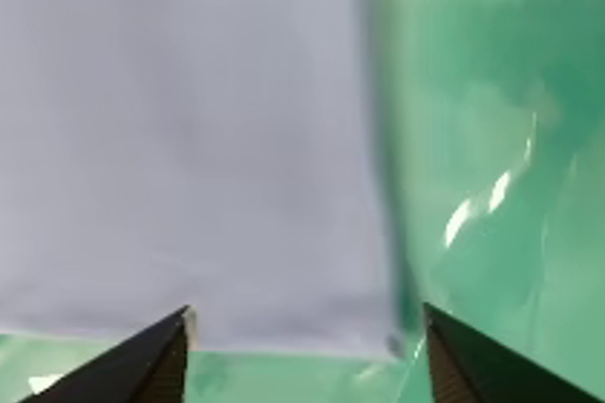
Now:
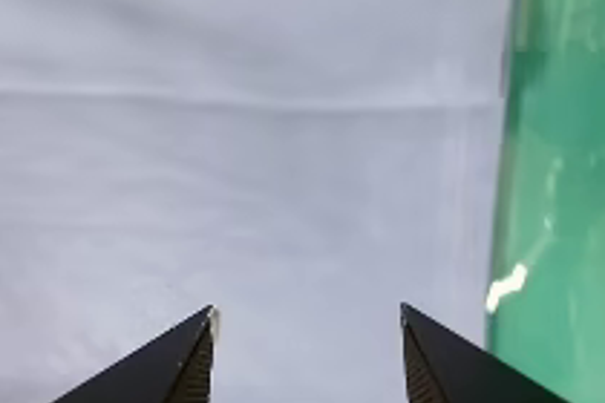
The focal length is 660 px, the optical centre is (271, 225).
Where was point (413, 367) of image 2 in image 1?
on the gripper
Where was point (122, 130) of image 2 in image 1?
out of view
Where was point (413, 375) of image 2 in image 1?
on the gripper
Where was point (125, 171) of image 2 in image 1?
out of view
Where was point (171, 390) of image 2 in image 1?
on the gripper
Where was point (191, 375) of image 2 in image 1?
on the gripper
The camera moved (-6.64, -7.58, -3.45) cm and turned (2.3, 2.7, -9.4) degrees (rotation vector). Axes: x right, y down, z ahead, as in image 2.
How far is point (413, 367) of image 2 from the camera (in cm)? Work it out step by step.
In image 1: it moves with the camera, so can't triangulate
Estimated depth ~ 15.8 cm
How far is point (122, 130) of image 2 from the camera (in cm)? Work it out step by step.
In image 1: out of view, so can't triangulate
Estimated depth ~ 29.6 cm
